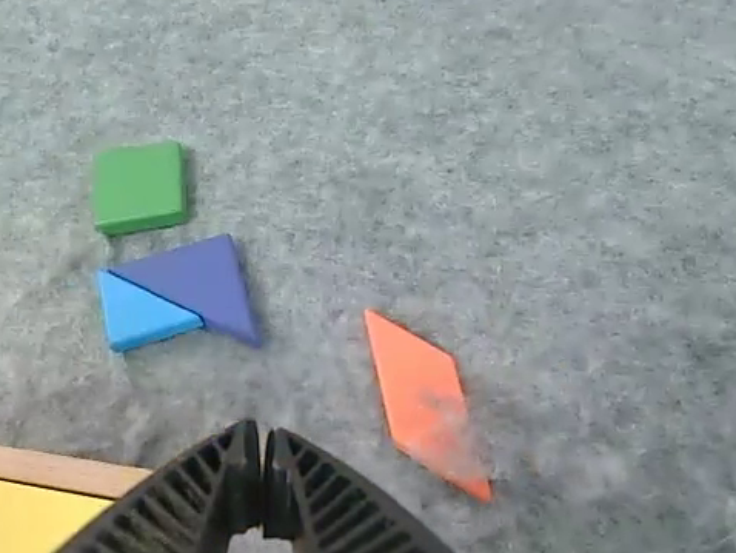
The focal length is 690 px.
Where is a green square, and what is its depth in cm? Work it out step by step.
Position in the image: (137, 187)
Edge pixels: (90, 194), (188, 183)
Size in the image = sqrt((188 - 90)^2 + (194 - 183)^2) = 99 px
Real size ≈ 4.0 cm
Depth = focal length * real size / size in the image = 690 * 4.0 / 99 = 27.9 cm
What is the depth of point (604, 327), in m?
0.241
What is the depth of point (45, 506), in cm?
23.2
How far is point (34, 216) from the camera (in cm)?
28.7
